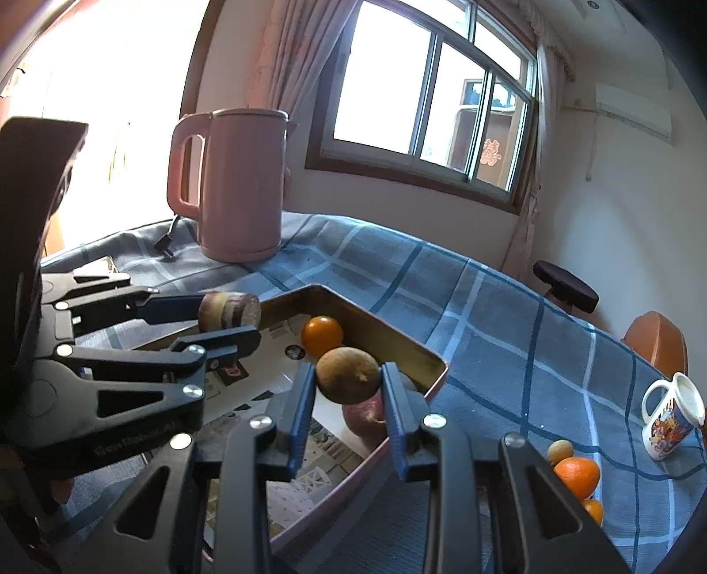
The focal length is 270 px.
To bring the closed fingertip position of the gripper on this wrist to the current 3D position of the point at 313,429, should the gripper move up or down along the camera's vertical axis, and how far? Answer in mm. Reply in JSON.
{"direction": "down", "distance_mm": 53}

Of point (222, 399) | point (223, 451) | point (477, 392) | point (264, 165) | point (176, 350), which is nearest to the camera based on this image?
point (223, 451)

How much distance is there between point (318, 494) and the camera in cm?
13.2

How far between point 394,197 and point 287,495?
4.593 ft

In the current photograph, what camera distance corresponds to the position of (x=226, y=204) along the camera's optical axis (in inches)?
13.46

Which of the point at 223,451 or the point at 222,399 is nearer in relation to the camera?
the point at 223,451

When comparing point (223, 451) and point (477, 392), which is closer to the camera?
point (223, 451)

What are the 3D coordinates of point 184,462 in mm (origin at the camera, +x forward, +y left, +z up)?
(55, 44, -44)

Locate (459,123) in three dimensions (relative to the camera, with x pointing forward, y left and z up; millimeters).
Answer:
(1349, -736, 1154)

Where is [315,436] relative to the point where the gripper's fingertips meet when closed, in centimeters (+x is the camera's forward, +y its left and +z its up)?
(3.9, 2.2, -5.6)

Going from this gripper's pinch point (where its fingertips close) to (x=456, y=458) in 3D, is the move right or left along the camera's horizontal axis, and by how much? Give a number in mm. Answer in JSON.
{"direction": "right", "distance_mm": 29}

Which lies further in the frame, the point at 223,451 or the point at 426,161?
the point at 426,161

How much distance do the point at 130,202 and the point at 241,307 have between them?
1132mm

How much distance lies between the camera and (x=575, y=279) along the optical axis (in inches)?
61.34

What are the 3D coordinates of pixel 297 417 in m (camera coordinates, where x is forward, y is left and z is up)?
(0.082, 0.016, -0.037)

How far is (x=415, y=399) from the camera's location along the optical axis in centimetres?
9.3

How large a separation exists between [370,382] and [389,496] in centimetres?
9.5

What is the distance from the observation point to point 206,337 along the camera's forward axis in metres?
0.117

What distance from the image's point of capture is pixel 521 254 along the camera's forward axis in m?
1.983

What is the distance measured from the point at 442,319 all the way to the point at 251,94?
3.355ft

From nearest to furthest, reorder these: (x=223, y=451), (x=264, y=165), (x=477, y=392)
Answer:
1. (x=223, y=451)
2. (x=477, y=392)
3. (x=264, y=165)

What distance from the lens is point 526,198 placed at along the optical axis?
182.5 centimetres

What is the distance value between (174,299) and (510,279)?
0.407 meters

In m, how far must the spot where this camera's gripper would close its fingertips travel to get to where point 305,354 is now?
0.116

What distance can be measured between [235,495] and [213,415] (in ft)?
0.455

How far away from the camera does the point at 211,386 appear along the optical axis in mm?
182

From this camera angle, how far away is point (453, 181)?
1.488 m
